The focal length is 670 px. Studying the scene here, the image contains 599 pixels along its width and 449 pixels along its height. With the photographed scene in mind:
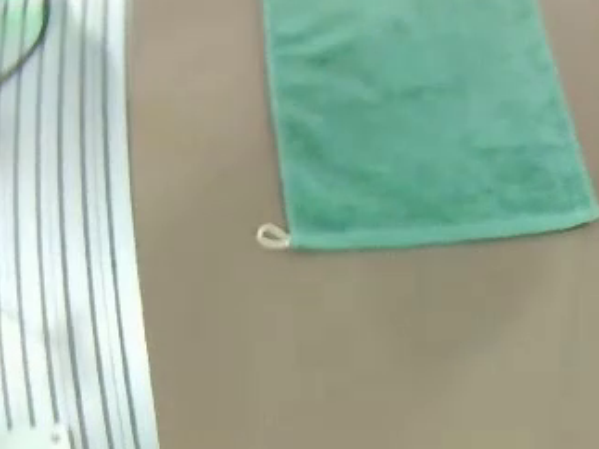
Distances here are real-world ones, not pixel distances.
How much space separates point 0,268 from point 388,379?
0.479 metres

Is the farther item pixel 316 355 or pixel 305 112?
pixel 305 112

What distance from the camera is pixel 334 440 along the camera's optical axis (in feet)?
1.971

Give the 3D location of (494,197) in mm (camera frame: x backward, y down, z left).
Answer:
(-691, -31, -204)

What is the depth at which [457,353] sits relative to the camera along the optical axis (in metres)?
0.636

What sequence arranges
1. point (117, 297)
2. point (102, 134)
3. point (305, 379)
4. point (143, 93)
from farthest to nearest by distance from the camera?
point (102, 134)
point (117, 297)
point (143, 93)
point (305, 379)

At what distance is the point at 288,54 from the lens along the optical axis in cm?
72.0

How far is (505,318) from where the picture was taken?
0.652 m

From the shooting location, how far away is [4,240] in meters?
0.771

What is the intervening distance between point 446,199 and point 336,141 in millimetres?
128

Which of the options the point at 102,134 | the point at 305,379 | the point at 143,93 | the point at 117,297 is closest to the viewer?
the point at 305,379

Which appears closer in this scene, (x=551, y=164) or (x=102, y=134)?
(x=551, y=164)

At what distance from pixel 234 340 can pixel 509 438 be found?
286 mm

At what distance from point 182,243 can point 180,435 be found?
0.591 ft

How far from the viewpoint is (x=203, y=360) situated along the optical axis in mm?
613

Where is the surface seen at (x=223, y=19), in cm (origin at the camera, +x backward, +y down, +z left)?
(-72.8, -22.9, 8.9)

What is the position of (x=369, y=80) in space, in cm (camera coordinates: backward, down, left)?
(-71.9, -15.7, -7.3)

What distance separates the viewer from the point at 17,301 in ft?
2.456

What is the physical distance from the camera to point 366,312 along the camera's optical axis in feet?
2.101

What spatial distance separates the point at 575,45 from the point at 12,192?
718 millimetres

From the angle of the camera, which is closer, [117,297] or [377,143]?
[377,143]

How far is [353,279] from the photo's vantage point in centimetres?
65.0

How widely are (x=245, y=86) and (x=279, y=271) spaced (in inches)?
8.03
